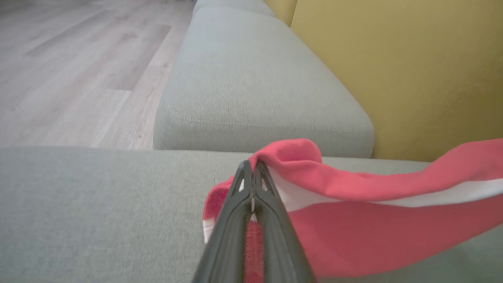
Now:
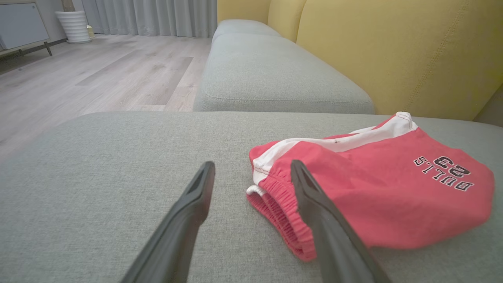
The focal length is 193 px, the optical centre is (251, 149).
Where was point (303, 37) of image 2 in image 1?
[299, 21]
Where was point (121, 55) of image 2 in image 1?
[84, 16]
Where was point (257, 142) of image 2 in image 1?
hidden
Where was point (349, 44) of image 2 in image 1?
[354, 46]
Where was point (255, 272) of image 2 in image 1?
out of view
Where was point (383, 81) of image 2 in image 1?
[390, 106]
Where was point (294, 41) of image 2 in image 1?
[289, 23]
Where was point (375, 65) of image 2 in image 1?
[382, 82]
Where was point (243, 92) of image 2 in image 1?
[219, 113]
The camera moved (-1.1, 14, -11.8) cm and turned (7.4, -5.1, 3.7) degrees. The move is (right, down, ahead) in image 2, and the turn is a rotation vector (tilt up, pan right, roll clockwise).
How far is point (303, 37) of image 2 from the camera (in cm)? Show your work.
In image 1: (299, 21)
Lens distortion: small
Without the rotation = (299, 21) rotated by (-7.4, 5.1, -3.7) degrees = (306, 49)
Parallax in y = 49 - 37 = 12 px
Pixels from centre = 49 - 149 = -100 px
Depth = (focal length * move down - pixels from centre * move ahead) / parallax = (193 * 14 - (-100) * (-11.8)) / 12 = (2702 - 1180) / 12 = 1522 / 12 = 126.8 cm
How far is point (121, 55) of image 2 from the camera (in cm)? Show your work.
In image 1: (84, 16)
Lens distortion: too large to triangulate
Depth by eye ≈ 205.6 cm
